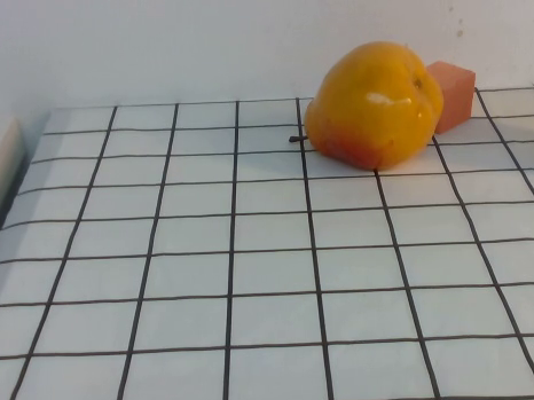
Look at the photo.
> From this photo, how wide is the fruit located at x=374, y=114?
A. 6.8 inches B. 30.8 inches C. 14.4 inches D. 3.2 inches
D
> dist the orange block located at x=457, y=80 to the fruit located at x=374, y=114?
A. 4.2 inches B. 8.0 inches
A
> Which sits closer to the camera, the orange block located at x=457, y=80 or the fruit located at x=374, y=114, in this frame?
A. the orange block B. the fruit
B
